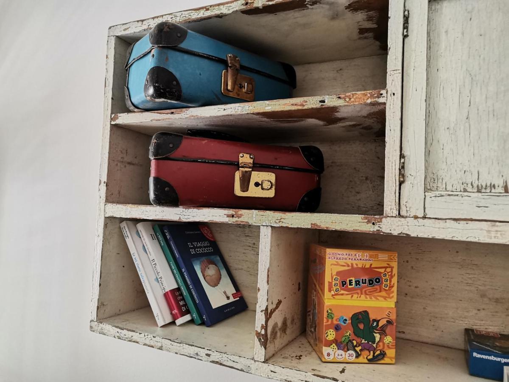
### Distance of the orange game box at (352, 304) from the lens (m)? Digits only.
0.713

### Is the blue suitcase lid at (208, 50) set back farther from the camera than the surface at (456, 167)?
Yes.

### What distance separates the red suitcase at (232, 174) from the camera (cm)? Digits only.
78.4

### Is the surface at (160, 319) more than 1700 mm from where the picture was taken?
No.

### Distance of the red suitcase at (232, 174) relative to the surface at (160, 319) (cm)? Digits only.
30.4

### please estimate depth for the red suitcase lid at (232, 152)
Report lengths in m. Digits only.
0.787

